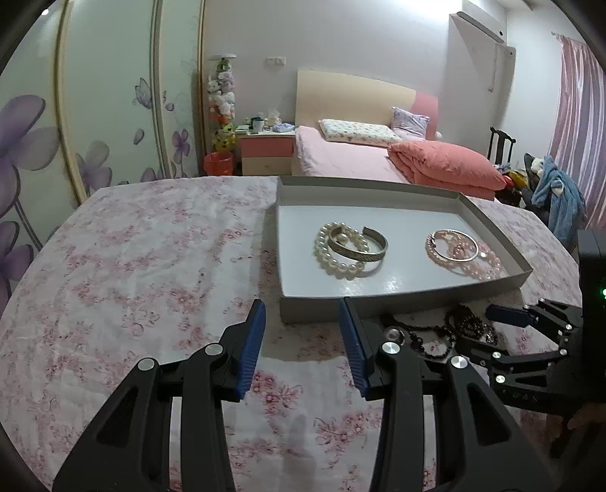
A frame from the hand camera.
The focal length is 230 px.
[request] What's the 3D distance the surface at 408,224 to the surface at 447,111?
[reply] Around 260 cm.
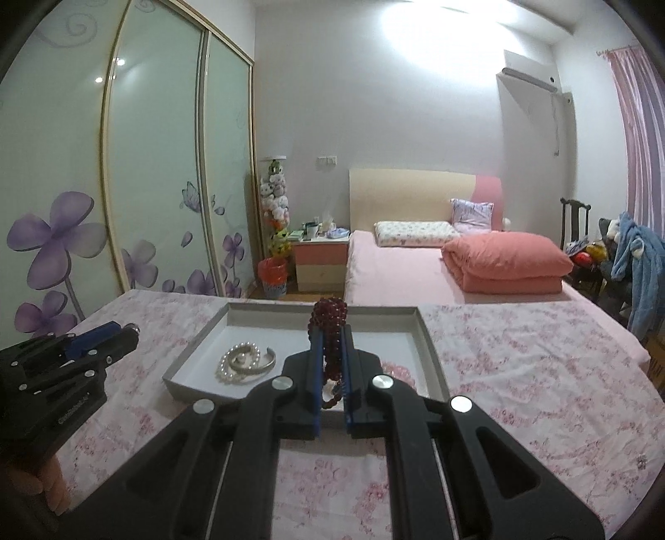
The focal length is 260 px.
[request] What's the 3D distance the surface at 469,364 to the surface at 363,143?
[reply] Around 214 cm.
